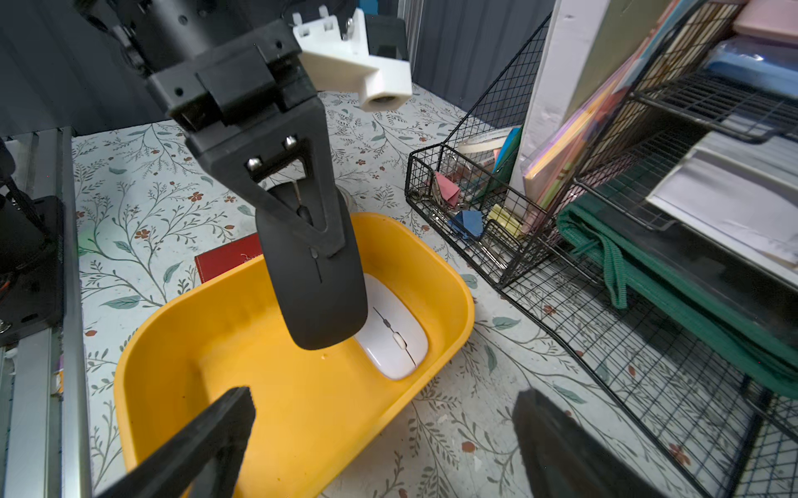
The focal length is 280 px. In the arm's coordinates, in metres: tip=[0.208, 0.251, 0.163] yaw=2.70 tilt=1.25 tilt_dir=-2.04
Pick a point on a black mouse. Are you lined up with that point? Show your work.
Black mouse: pixel (320, 286)
Where the gripper would land, going straight down: (369, 477)
Offset right in the picture ≈ -0.040 m
Offset up in the picture ≈ 0.074 m
Picture right, in the arm's axes = (cos(yaw), sin(yaw)) = (cos(2.70), sin(2.70)) = (-0.904, 0.427)
Picture up, in the arm's axes = (-sin(yaw), cos(yaw)) = (-0.427, -0.904)
Move = offset right × picture right + offset up × picture up = -0.040 × (-0.904, 0.427) + 0.074 × (-0.427, -0.904) = (0.005, -0.084) m
Goal = tip + move = (0.208, 0.251) + (0.005, -0.084) = (0.213, 0.167) m
Length of the move = √(0.005² + (-0.084)²) = 0.084 m
Lined up (within 0.02 m)? 0.084 ≥ 0.02, so no
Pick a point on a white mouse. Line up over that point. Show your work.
White mouse: pixel (392, 339)
Where the gripper would land, going straight down: (369, 477)
Offset right in the picture ≈ 0.014 m
Offset up in the picture ≈ 0.088 m
Picture right, in the arm's axes = (cos(yaw), sin(yaw)) = (cos(2.70), sin(2.70)) = (-0.904, 0.427)
Picture up, in the arm's axes = (-sin(yaw), cos(yaw)) = (-0.427, -0.904)
Move = offset right × picture right + offset up × picture up = 0.014 × (-0.904, 0.427) + 0.088 × (-0.427, -0.904) = (-0.050, -0.074) m
Goal = tip + move = (0.208, 0.251) + (-0.050, -0.074) = (0.158, 0.177) m
Length of the move = √((-0.050)² + (-0.074)²) = 0.089 m
Lined up before the move (within 0.02 m)? 0.089 ≥ 0.02, so no
